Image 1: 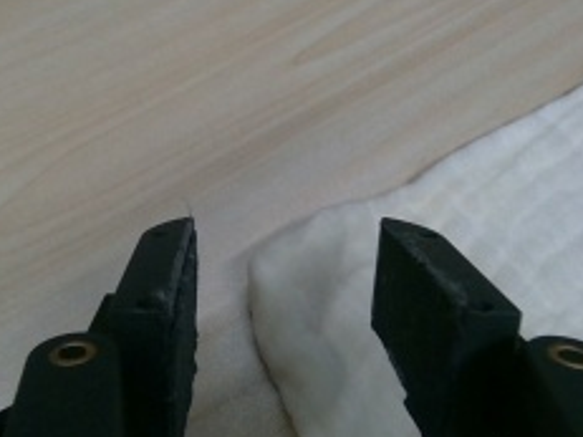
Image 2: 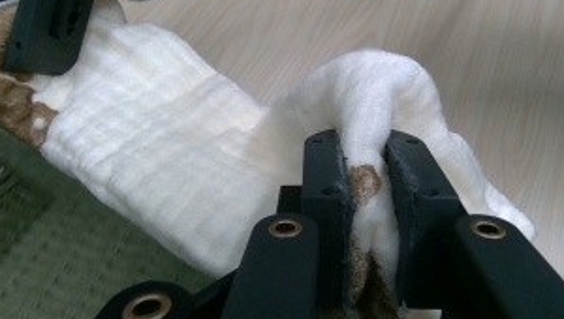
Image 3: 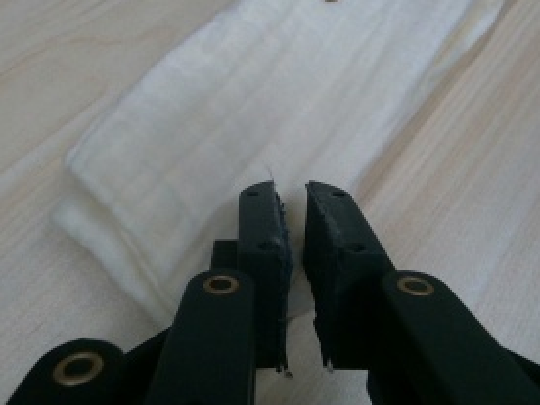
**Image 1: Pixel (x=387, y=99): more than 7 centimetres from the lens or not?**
yes

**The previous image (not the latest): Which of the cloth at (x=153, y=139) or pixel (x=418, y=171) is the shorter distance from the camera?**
pixel (x=418, y=171)

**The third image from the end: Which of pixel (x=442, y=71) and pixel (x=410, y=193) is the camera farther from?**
pixel (x=442, y=71)

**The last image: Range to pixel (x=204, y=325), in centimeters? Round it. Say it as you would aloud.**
six centimetres

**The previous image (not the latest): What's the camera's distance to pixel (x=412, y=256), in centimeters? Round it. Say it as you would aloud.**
eight centimetres

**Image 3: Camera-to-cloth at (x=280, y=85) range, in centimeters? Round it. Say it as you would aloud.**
thirteen centimetres

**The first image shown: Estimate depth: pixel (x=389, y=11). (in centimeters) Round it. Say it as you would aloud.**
eighteen centimetres

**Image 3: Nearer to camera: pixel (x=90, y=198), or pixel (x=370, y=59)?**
pixel (x=90, y=198)

